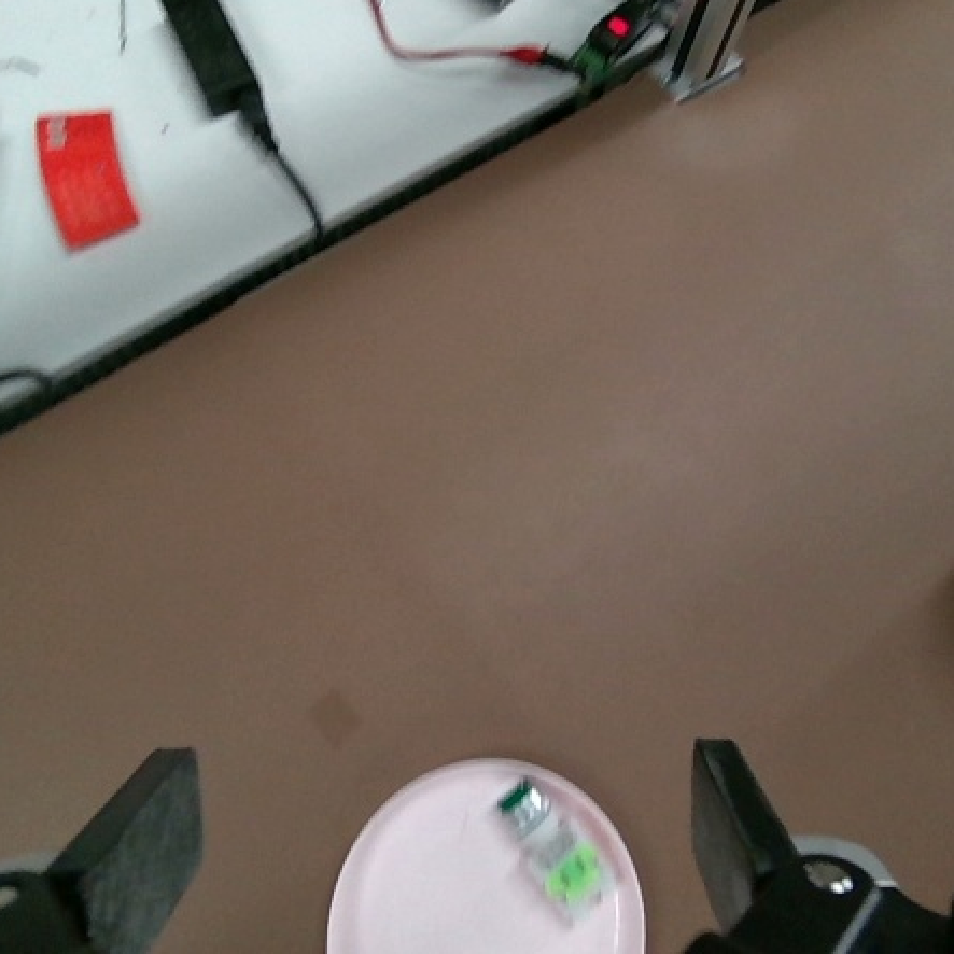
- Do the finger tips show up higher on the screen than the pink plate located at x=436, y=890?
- Yes.
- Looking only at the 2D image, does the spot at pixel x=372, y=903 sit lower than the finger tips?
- Yes.
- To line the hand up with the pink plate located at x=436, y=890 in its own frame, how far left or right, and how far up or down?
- In gripper coordinates, pointing the fingers straight at the pink plate located at x=436, y=890 calls for a shift of 3.1 centimetres left and 23.3 centimetres down.
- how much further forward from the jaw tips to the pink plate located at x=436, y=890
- The fingertips would come level with the pink plate located at x=436, y=890 after a forward move of 31.5 centimetres.
